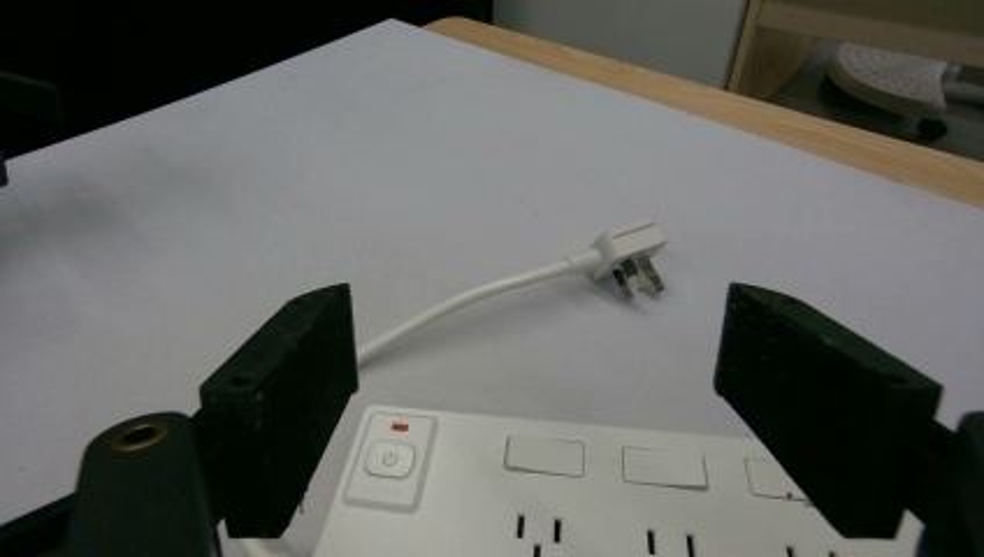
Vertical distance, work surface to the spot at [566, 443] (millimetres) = 24
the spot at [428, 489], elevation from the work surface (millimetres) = 24
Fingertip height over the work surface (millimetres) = 123
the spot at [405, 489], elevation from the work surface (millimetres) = 26
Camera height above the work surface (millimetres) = 208
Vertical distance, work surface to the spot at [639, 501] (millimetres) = 24
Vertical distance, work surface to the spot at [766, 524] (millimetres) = 24
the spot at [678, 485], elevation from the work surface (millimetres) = 25
